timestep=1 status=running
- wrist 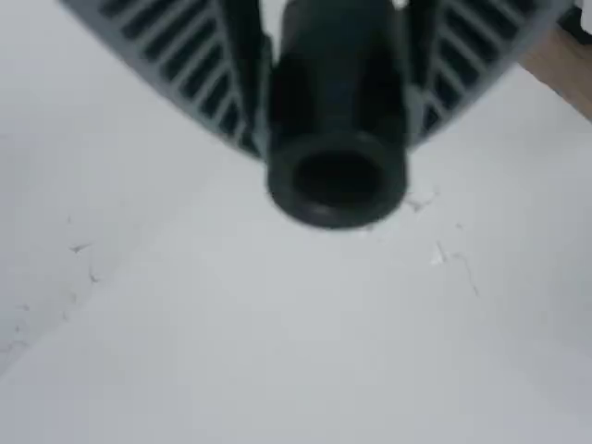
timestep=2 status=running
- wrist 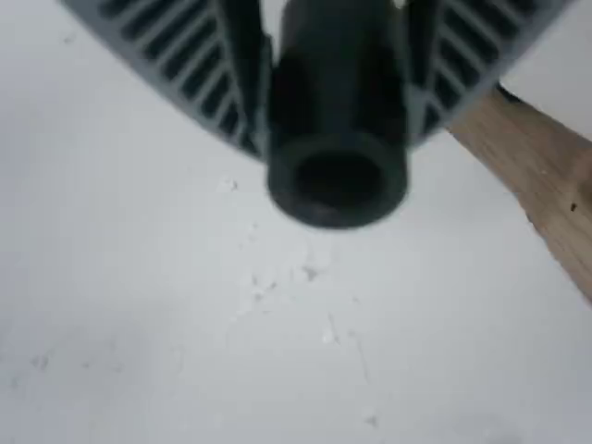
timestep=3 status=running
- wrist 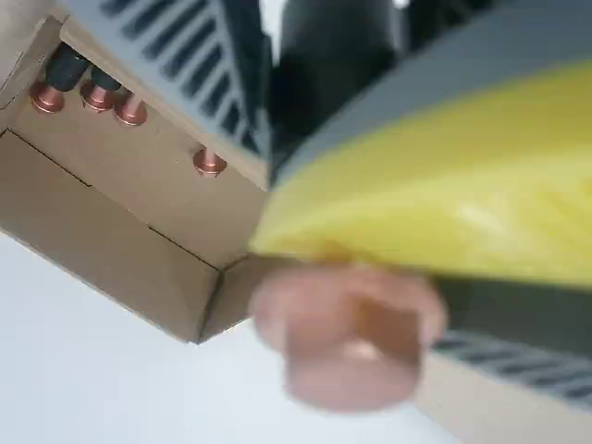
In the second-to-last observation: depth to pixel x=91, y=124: 199 mm
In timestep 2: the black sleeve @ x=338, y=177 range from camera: 83 mm
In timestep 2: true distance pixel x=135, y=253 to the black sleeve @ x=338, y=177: 175 mm
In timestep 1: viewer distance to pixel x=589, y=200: 241 mm
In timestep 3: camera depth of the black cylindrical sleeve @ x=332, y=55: 108 mm
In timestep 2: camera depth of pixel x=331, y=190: 83 mm
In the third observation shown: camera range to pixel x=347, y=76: 106 mm
